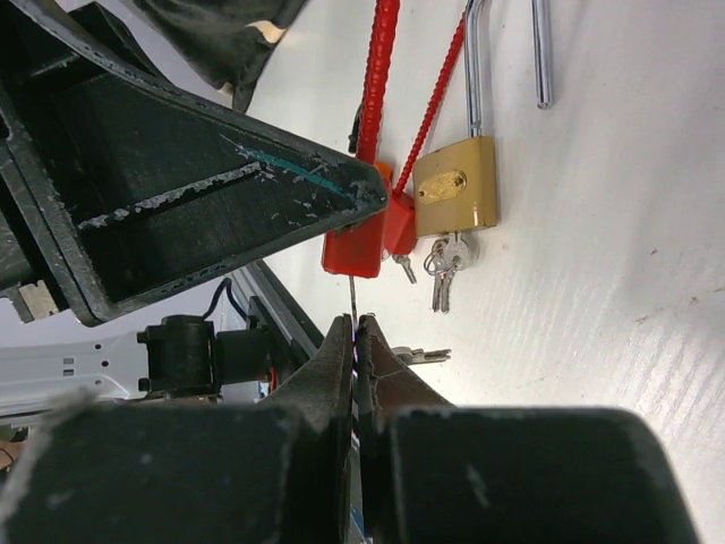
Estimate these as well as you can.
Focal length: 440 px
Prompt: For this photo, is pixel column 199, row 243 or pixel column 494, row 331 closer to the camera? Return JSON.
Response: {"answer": "pixel column 199, row 243"}

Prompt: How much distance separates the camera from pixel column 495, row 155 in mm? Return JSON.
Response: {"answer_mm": 221}

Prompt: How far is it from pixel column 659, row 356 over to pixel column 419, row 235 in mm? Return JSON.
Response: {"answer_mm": 135}

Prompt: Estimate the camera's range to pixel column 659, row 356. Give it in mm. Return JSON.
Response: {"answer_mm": 155}

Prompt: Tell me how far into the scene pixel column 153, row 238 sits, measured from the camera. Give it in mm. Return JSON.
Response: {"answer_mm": 119}

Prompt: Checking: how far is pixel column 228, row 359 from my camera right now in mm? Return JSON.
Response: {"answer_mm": 489}

